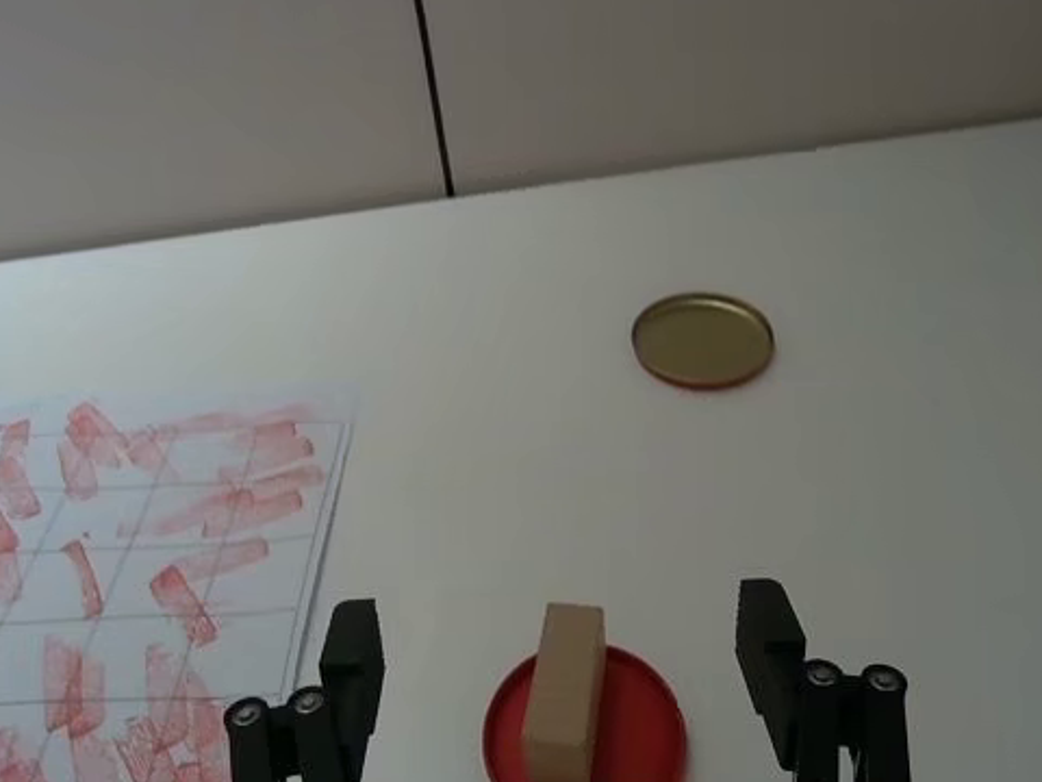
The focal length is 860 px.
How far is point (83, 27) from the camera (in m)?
0.432
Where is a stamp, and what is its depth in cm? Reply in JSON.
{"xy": [565, 689], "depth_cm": 24.6}
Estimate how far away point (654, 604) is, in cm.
30.9
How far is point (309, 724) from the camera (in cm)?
14.7
